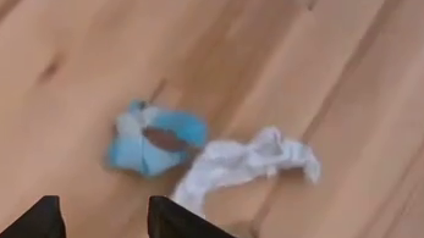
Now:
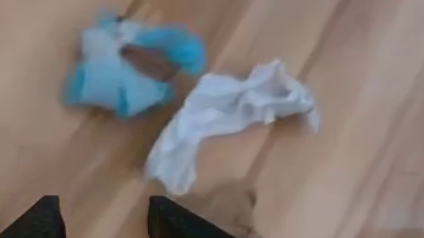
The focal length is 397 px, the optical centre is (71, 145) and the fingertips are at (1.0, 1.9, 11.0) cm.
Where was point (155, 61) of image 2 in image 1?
[167, 139]
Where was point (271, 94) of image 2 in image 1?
[272, 153]
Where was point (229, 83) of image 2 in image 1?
[233, 147]
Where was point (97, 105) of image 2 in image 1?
[127, 168]
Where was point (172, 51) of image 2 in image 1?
[179, 132]
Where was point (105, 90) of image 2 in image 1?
[132, 158]
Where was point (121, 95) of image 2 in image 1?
[143, 162]
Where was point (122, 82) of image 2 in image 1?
[144, 153]
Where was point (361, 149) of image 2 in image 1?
[367, 194]
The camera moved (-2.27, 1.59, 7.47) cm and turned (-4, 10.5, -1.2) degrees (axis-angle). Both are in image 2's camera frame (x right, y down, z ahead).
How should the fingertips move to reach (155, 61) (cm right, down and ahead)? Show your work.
Match in image 1: (167, 139)
Lens distortion: small
Corrected for the turn = (167, 139) rotated by (4, -10.5, 1.2) degrees = (93, 113)
Parallax in x = 93 − 155 = -62 px
Pixels from centre = 93 − 71 = 22 px
Depth = (focal length × move right − pixels from centre × move ahead) / parallax = (397 × (-2.27) − 22 × 7.47) / (-62) = (-901.19 − 164.34) / (-62) = -1065.53 / (-62) = 17.2 cm
Right of the camera = (x − centre x) × depth / focal length = (155 − 71) × 17.2 / 397 = 3.6 cm
Down from the camera = (y − centre y) × depth / focal length = (61 − 145) × 17.2 / 397 = -3.6 cm
Offset = (right, down, depth) − fingertips = (3.6, -3.6, 17.2) − (1.0, 1.9, 11.0) = (2.6, -5.5, 6.2) cm
If I closed now, would that point be between the fingertips? no
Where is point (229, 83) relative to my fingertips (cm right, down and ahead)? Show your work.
Match in image 1: (233, 147)
Lens distortion: small
Corrected for the turn = (233, 147) rotated by (4, -10.5, 1.2) degrees = (154, 122)
Parallax in x = 154 − 229 = -75 px
Pixels from centre = 154 − 71 = 83 px
Depth = (focal length × move right − pixels from centre × move ahead) / parallax = (397 × (-2.27) − 83 × 7.47) / (-75) = (-901.19 − 620.01) / (-75) = -1521.2 / (-75) = 20.3 cm
Right of the camera = (x − centre x) × depth / focal length = (229 − 71) × 20.3 / 397 = 8.1 cm
Down from the camera = (y − centre y) × depth / focal length = (83 − 145) × 20.3 / 397 = -3.2 cm
Offset = (right, down, depth) − fingertips = (8.1, -3.2, 20.3) − (1.0, 1.9, 11.0) = (7.1, -5.1, 9.3) cm
If I closed now, would that point be between the fingertips? no
